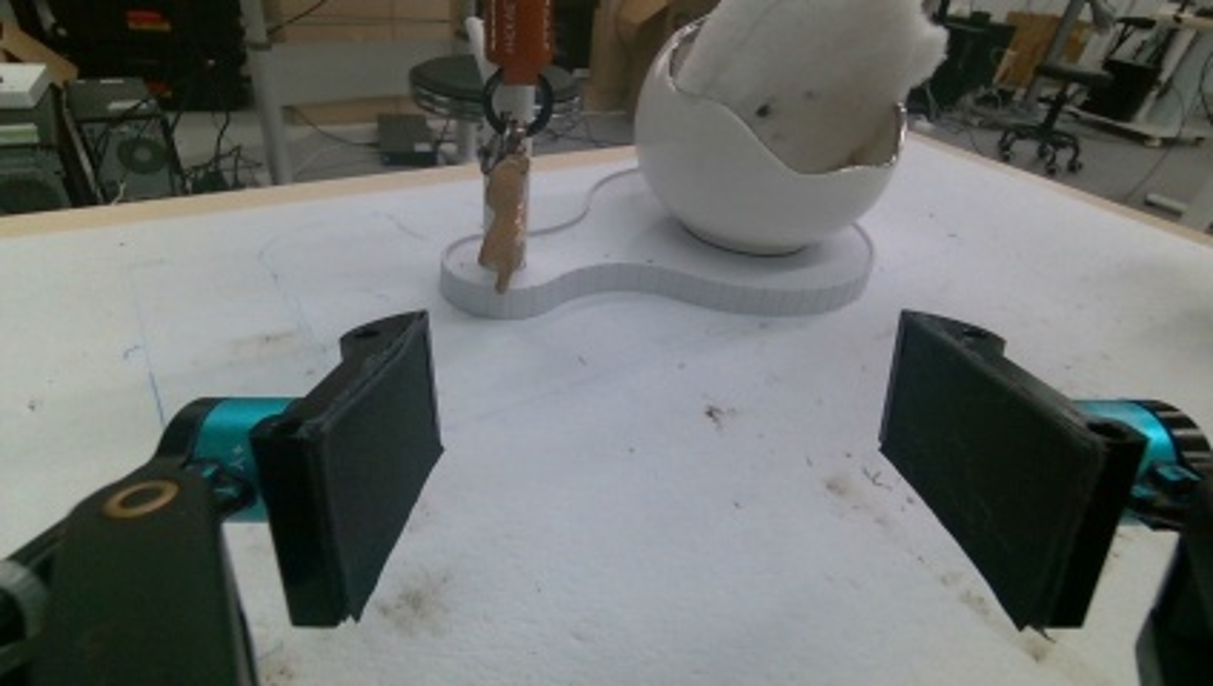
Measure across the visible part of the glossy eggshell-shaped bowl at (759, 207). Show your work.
True size ≈ 12.2 cm
Edges: (640, 110), (874, 202)
Size in the image = sqrt((874 - 640)^2 + (202 - 110)^2) = 251 px
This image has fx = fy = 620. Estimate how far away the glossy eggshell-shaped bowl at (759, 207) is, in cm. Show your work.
Distance from the camera = focal length * true size / size in the image = 620 * 12.2 / 251 = 30.1 cm
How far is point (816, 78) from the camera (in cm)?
28.2
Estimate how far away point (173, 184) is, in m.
1.348
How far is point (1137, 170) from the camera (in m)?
3.190
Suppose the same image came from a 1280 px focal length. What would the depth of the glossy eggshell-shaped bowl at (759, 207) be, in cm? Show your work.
Distance from the camera = focal length * true size / size in the image = 1280 * 12.2 / 251 = 62.2 cm
